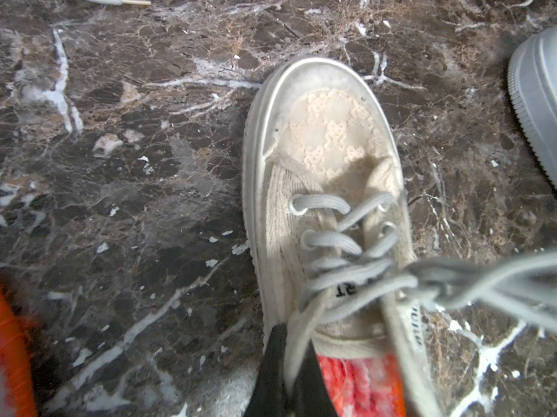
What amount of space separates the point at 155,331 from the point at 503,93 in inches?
14.09

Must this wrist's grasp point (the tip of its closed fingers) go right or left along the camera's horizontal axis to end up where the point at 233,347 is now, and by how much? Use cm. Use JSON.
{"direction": "left", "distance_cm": 2.8}

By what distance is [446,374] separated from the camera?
16.0 centimetres

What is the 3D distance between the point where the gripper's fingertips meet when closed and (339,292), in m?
0.029

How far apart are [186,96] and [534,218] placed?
1.011 ft

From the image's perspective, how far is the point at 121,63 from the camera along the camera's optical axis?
15.8 cm

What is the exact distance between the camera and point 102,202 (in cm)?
14.0

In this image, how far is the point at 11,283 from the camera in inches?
4.89

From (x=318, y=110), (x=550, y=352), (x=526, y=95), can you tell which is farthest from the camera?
(x=526, y=95)

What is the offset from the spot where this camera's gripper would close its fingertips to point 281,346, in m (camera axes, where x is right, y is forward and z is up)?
(-0.001, -0.016, 0.004)

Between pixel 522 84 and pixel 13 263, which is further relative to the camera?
pixel 522 84

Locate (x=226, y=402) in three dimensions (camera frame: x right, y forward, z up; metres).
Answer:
(-0.028, 0.132, -0.100)

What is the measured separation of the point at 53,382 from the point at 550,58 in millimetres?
422

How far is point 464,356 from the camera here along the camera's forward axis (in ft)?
0.543

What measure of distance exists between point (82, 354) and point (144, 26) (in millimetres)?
197

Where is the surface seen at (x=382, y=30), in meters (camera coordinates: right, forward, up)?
(0.099, 0.214, 0.158)

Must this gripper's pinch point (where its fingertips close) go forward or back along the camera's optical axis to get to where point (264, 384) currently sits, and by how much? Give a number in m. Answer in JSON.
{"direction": "back", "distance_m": 0.030}

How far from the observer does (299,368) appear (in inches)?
2.80

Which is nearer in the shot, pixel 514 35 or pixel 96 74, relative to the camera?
pixel 96 74

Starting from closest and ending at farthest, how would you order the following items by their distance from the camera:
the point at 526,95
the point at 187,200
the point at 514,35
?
the point at 187,200 < the point at 526,95 < the point at 514,35

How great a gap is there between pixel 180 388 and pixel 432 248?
0.187m

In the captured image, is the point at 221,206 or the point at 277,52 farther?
the point at 277,52

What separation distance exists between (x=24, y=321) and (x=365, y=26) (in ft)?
1.014

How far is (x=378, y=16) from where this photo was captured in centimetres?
21.7

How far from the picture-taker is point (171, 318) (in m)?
0.135

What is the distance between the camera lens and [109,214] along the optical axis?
0.457 feet

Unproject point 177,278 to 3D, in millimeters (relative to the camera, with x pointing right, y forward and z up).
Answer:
(-59, 140, -38)
